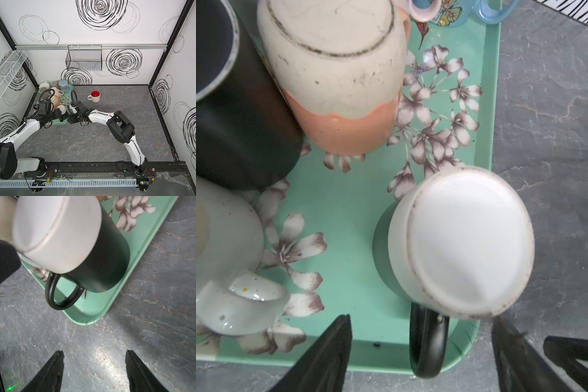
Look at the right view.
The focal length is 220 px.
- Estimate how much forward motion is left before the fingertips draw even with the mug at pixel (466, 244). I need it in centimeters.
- approximately 2.1 centimeters
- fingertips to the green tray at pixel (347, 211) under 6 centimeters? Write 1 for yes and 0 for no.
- 0
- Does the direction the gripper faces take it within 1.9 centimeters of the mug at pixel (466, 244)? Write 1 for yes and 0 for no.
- 0
